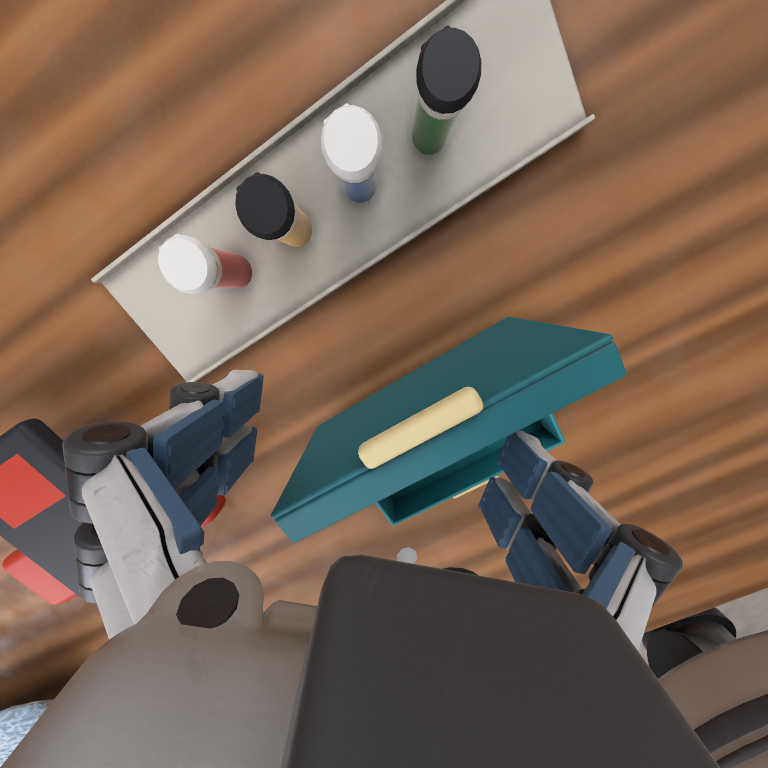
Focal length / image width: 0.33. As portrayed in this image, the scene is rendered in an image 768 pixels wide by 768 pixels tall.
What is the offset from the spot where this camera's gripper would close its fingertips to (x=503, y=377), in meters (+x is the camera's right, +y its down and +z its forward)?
(0.050, -0.033, -0.030)

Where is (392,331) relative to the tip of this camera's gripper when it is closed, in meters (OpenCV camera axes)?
(0.008, -0.070, 0.071)

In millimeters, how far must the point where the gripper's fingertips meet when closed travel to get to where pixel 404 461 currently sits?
32

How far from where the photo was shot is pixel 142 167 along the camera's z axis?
0.604ft

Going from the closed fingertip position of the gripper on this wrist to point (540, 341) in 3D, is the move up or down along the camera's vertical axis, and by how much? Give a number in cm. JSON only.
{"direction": "up", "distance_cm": 4.9}

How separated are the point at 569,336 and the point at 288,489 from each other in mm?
139

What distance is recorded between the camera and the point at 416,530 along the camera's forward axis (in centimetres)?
27.7

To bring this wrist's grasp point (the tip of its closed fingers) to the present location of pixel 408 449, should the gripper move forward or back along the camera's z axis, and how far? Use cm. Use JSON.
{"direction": "back", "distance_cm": 3.8}

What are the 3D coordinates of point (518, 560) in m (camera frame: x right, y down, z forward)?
(0.054, 0.071, 0.117)

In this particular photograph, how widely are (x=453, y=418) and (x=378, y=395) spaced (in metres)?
0.09

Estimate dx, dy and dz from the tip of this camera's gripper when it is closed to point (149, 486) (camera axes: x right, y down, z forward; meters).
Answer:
(-0.047, -0.009, -0.086)

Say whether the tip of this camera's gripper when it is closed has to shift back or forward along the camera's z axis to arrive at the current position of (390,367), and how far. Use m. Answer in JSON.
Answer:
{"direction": "forward", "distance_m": 0.080}

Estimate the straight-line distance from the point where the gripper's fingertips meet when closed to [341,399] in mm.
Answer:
95

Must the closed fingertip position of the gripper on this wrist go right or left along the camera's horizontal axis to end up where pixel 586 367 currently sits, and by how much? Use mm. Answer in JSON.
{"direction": "right", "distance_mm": 74}

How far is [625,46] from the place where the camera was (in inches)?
6.61

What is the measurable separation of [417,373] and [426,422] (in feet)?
0.28

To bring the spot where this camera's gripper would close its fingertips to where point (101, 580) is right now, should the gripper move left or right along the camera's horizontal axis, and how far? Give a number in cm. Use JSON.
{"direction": "left", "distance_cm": 6.8}

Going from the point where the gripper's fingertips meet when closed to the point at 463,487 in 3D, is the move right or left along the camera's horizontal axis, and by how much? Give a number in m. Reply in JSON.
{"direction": "right", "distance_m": 0.065}

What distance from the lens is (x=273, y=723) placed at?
0.105 ft

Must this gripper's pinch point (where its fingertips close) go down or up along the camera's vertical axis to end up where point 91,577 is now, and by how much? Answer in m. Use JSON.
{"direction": "down", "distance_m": 0.019}
